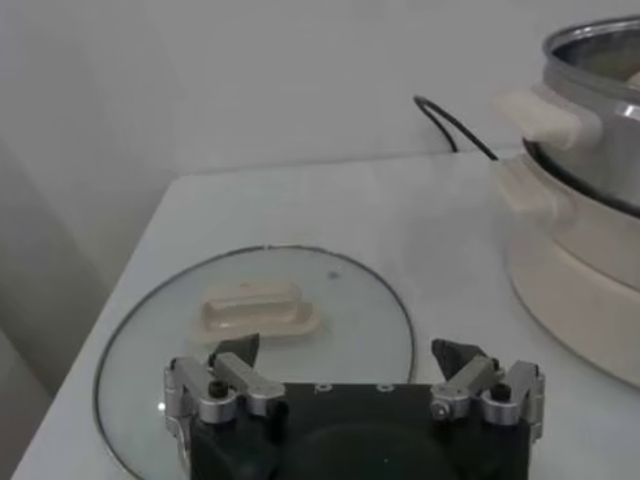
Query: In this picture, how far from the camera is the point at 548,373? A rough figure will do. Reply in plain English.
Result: Approximately 35 cm.
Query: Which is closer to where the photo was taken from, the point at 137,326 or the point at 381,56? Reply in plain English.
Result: The closer one is the point at 137,326.
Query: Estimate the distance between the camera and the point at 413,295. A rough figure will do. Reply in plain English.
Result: I'd say 44 cm.
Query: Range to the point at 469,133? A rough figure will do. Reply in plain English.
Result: Somewhere near 54 cm.
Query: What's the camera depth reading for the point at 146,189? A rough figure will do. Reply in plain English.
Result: Its depth is about 69 cm.
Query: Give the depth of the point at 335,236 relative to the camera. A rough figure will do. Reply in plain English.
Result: 53 cm from the camera.
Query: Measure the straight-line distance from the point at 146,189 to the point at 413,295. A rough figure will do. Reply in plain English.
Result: I get 47 cm.
